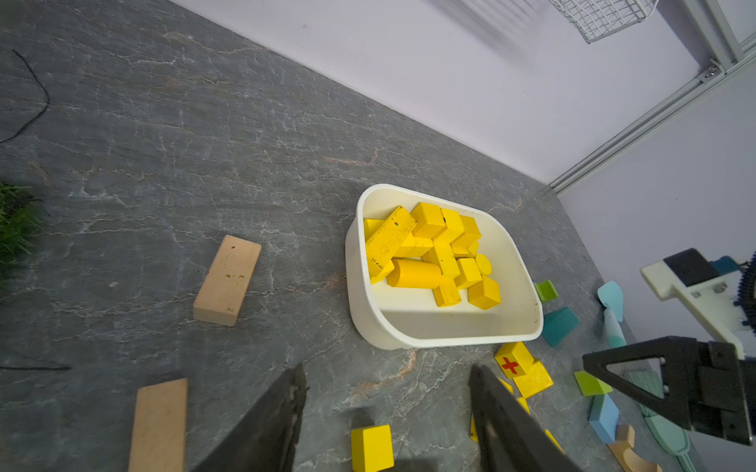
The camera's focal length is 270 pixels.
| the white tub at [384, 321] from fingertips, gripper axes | Right: 0.3 cm; down: 6.6 cm; forward: 9.5 cm. |
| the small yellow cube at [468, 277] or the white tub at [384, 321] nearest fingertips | The white tub. |
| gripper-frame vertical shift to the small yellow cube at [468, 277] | Down: 11.6 cm. |
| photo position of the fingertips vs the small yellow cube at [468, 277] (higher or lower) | Lower. |
